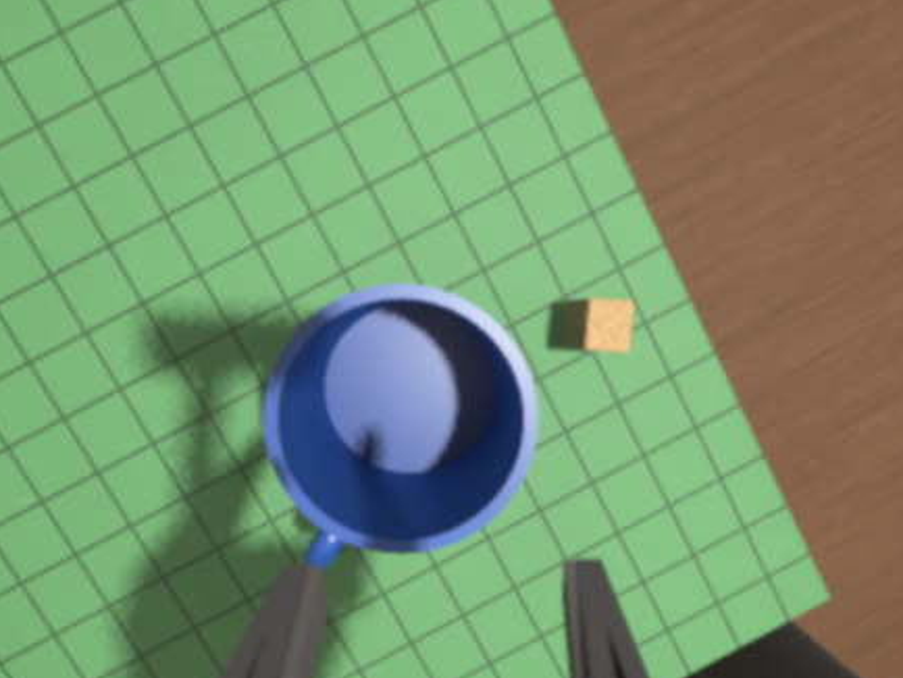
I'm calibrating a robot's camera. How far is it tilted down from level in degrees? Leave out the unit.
88
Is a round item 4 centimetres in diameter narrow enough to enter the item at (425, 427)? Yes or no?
Yes
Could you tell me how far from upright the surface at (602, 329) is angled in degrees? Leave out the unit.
90
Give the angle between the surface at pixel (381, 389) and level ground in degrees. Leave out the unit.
0
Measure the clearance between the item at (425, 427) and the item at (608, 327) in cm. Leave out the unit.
3
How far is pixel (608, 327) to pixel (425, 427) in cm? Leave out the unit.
10
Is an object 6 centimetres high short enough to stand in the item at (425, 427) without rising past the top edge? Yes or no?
Yes
